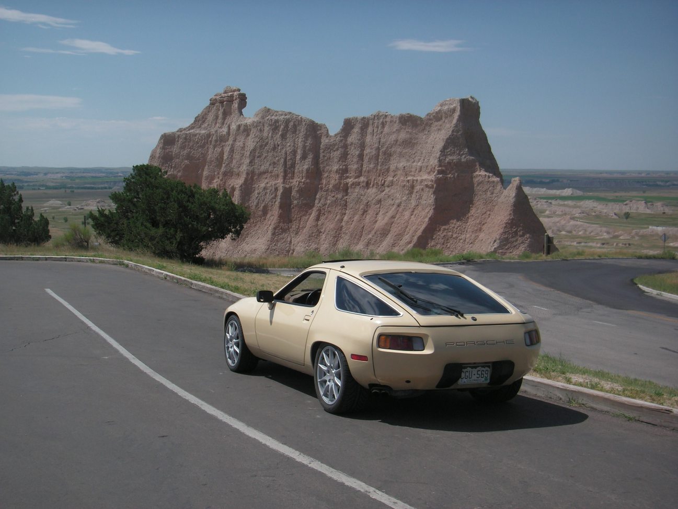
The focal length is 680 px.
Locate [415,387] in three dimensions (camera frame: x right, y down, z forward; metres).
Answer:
(0.69, 1.20, 6.15)

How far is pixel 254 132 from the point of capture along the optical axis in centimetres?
5756

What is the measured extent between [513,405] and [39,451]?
4.52 metres

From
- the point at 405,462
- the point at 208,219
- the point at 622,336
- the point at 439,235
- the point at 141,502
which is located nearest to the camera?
the point at 141,502

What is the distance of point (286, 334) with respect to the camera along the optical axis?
739 centimetres

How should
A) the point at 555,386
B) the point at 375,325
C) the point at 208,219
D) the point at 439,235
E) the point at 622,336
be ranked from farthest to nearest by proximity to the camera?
the point at 439,235
the point at 208,219
the point at 622,336
the point at 555,386
the point at 375,325

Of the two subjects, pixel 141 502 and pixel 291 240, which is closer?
pixel 141 502

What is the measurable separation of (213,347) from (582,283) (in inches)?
879

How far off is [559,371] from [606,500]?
3.81 meters

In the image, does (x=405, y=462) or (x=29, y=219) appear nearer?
(x=405, y=462)

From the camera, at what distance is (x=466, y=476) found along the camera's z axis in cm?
495

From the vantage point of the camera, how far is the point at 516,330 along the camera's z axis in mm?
6469

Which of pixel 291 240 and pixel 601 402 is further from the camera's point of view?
pixel 291 240

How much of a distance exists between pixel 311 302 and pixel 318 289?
0.50 m

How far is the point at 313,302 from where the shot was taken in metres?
7.64

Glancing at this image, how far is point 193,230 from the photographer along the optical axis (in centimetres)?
3538

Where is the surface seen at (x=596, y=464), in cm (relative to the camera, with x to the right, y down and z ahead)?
(200, 163, 530)

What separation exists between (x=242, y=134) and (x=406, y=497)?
55826mm

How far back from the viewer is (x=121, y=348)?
9641 millimetres

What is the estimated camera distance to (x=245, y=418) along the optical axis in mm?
6379

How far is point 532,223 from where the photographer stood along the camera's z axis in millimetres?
47219

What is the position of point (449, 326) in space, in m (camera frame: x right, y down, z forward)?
(1.00, 0.65, 6.16)

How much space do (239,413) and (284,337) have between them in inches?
44.1
